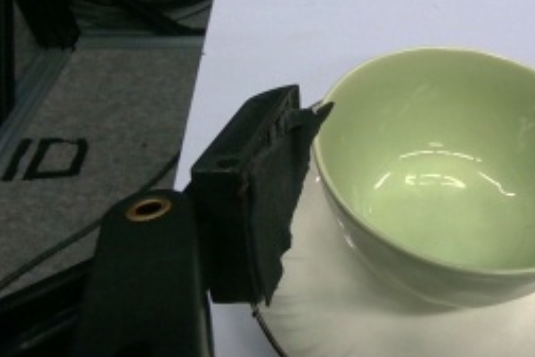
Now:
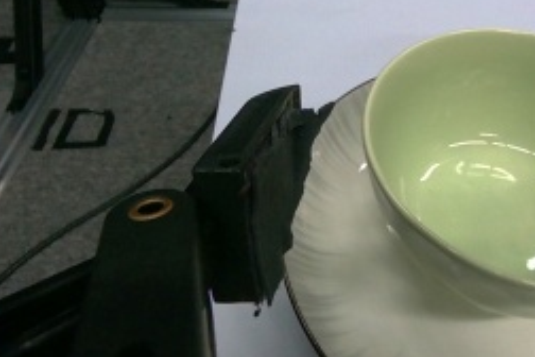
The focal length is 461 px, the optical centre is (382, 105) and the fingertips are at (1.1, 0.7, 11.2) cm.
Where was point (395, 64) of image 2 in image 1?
[347, 79]
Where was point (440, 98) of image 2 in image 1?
[389, 111]
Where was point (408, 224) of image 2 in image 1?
[361, 229]
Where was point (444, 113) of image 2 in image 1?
[394, 126]
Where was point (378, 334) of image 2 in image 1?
[332, 330]
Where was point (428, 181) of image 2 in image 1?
[381, 189]
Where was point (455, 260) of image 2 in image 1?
[408, 259]
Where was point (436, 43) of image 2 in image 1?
[386, 59]
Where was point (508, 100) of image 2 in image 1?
[455, 113]
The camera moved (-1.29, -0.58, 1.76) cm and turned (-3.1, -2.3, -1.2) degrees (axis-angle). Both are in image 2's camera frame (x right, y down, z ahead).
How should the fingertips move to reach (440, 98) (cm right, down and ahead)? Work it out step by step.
In image 1: (389, 111)
Lens distortion: small
Corrected for the turn = (389, 111) rotated by (3.1, 2.3, 1.2) degrees = (408, 86)
Parallax in x = 408 − 440 = -32 px
Pixels from centre = 408 − 382 = 26 px
Depth = (focal length × move right − pixels from centre × move ahead) ÷ parallax = (461 × (-1.29) − 26 × 1.76) ÷ (-32) = (-594.69 − 45.76) ÷ (-32) = -640.45 ÷ (-32) = 20.0 cm
Right of the camera = (x − centre x) × depth ÷ focal length = (440 − 382) × 20.0 ÷ 461 = 2.5 cm
Down from the camera = (y − centre y) × depth ÷ focal length = (98 − 105) × 20.0 ÷ 461 = -0.3 cm
From the fingertips = (right, down, depth) − fingertips = (2.5, -0.3, 20.0) − (1.1, 0.7, 11.2) = (1.4, -1.0, 8.8) cm
Would closing now pinch that exact spot? no
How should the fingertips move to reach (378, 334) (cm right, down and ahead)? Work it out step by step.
In image 1: (332, 330)
Lens distortion: small
Corrected for the turn = (332, 330) rotated by (3.1, 2.3, 1.2) degrees = (347, 298)
Parallax in y = 298 − 334 = -36 px
Pixels from centre = 298 − 105 = 193 px
Depth = (focal length × move down − pixels from centre × move ahead) ÷ parallax = (461 × (-0.58) − 193 × 1.76) ÷ (-36) = (-267.38 − 339.68) ÷ (-36) = -607.06 ÷ (-36) = 16.9 cm
Right of the camera = (x − centre x) × depth ÷ focal length = (378 − 382) × 16.9 ÷ 461 = -0.1 cm
Down from the camera = (y − centre y) × depth ÷ focal length = (334 − 105) × 16.9 ÷ 461 = 8.4 cm
From the fingertips = (right, down, depth) − fingertips = (-0.1, 8.4, 16.9) − (1.1, 0.7, 11.2) = (-1.2, 7.7, 5.7) cm
Would closing now pinch that exact spot? no
